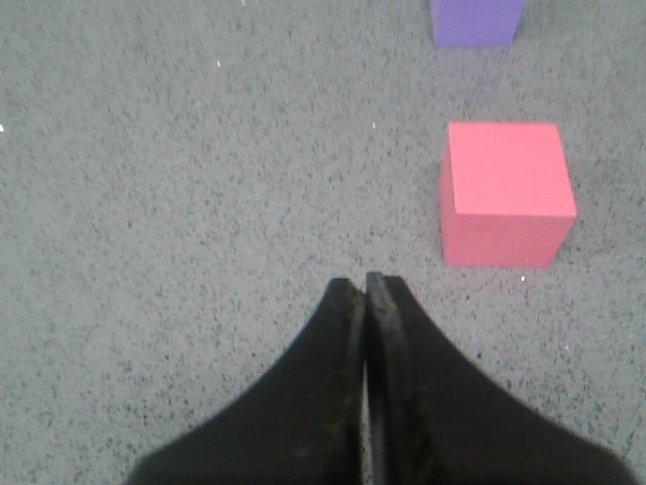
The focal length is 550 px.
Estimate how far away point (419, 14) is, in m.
0.461
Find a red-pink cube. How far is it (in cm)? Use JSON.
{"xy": [507, 198], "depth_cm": 28.3}
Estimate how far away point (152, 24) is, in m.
0.461
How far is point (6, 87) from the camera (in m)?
0.422
